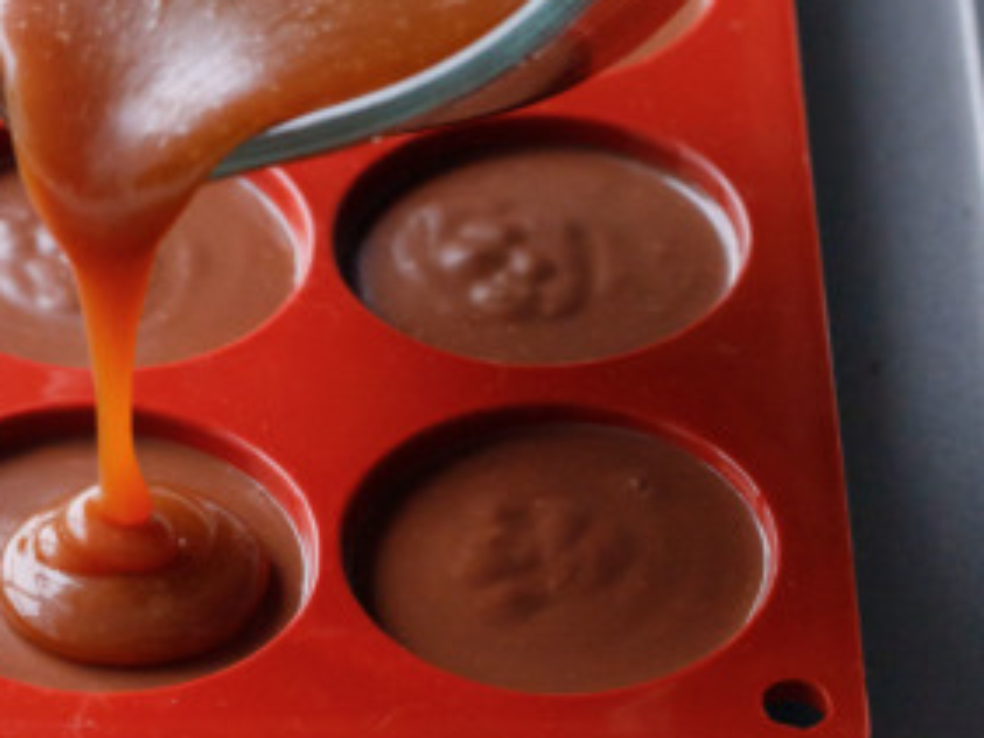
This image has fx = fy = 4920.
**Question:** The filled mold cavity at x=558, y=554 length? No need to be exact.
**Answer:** I make the filled mold cavity at x=558, y=554 about 6 cm.

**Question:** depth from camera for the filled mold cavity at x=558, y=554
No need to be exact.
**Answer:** 65 cm, roughly.

